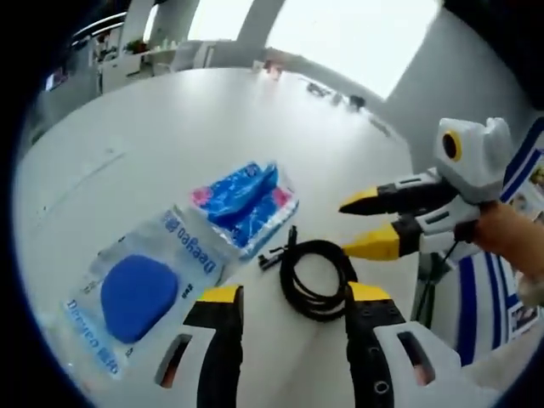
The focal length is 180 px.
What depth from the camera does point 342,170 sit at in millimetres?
403

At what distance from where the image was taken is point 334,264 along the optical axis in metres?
0.237

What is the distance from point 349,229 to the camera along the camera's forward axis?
0.959 feet

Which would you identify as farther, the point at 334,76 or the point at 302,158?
the point at 334,76

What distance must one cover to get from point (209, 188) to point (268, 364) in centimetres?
23.2

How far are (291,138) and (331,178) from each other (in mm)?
142

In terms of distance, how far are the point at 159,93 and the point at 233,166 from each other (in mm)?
472

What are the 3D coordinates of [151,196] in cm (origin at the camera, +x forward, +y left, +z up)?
(19.8, 19.3, 1.8)

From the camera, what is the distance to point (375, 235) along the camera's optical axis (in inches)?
5.39

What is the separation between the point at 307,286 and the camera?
0.206 m

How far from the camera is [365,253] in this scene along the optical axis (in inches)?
5.47

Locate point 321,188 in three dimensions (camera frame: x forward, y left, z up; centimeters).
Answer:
(33.3, -6.1, 4.0)

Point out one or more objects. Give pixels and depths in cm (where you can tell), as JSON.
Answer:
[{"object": "coiled black cable", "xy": [315, 275]}, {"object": "white table", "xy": [170, 128], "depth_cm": 29.4}, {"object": "blue tissue pack", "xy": [245, 201], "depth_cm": 22.3}]

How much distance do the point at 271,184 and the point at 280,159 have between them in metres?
0.100

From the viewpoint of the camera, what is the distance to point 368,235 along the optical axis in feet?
0.462

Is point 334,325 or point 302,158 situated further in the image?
point 302,158

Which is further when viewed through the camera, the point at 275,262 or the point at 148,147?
the point at 148,147

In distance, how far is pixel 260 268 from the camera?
202 mm
